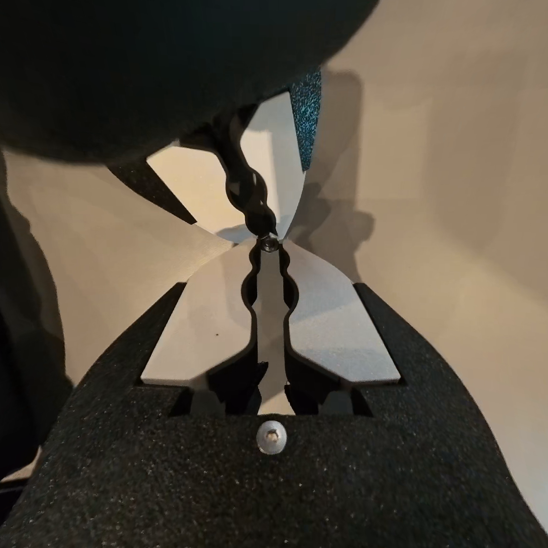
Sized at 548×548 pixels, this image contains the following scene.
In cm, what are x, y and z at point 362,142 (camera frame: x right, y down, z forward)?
(6.0, -9.1, 17.1)

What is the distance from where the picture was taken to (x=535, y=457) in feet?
0.73

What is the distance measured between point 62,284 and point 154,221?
8.4 centimetres

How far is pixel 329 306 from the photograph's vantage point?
0.279 feet

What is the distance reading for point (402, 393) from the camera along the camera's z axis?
62 mm

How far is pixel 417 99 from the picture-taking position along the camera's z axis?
6.52 inches

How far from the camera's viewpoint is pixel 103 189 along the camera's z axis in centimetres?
17.3

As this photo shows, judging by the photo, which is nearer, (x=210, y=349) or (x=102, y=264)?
(x=210, y=349)

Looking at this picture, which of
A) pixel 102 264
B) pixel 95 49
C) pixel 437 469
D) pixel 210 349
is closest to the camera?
pixel 95 49

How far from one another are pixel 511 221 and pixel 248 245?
0.20 meters

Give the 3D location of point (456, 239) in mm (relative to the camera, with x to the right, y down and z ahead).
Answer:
(132, -26, 185)

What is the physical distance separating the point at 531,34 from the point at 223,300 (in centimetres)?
25.7

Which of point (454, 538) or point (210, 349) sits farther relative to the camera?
point (210, 349)

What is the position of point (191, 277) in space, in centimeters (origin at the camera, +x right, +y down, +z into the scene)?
(-3.2, 0.1, 9.7)

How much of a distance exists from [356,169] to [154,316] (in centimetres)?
15.9

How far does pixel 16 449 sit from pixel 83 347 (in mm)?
81

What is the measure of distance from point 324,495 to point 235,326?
0.146ft

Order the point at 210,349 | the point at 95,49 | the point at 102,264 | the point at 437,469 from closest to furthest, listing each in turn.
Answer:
the point at 95,49, the point at 437,469, the point at 210,349, the point at 102,264

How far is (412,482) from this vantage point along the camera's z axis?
0.04 m

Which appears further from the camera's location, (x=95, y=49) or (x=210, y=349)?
(x=210, y=349)

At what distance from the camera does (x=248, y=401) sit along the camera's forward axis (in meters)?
0.21

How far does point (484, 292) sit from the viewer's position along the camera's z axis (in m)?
0.19

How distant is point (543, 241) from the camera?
0.19 metres
